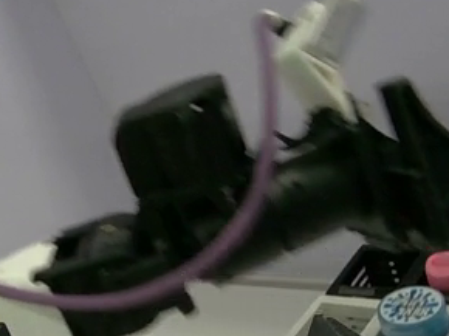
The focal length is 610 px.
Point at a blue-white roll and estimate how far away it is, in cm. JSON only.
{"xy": [414, 318], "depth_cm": 56.9}
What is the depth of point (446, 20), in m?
0.678
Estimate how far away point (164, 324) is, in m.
1.082
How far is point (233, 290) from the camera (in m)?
1.091
